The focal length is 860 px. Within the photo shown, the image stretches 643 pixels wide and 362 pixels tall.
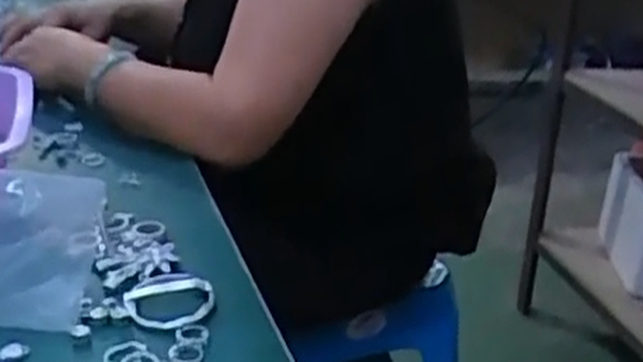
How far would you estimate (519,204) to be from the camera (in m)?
2.128

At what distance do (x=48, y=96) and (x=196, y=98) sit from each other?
164 mm

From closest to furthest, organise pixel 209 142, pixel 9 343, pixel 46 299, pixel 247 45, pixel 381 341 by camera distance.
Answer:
1. pixel 9 343
2. pixel 46 299
3. pixel 247 45
4. pixel 209 142
5. pixel 381 341

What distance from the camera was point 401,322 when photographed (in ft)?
3.498

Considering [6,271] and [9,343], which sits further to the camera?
[6,271]

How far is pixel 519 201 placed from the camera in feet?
6.982

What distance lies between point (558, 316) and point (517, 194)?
40.0 cm

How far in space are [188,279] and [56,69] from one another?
0.363 m

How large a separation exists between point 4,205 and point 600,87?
1117 mm

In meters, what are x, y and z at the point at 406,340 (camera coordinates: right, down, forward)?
(0.109, 0.203, 1.087)

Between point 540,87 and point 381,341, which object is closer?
point 381,341

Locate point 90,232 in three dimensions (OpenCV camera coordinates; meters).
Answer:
(-0.173, 0.039, 0.659)

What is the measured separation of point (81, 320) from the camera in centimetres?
56.6

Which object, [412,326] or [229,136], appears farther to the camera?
[412,326]

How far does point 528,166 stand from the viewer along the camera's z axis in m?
2.120

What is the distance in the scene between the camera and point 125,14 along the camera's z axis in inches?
37.74

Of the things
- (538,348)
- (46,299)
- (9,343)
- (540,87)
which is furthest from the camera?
(540,87)

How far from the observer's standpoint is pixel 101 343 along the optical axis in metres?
0.547

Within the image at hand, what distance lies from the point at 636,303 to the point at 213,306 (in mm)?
1099

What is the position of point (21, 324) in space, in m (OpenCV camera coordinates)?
(-0.191, 0.092, 0.560)

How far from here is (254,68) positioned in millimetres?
835

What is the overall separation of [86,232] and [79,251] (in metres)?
0.023

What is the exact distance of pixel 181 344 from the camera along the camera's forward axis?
1.781ft
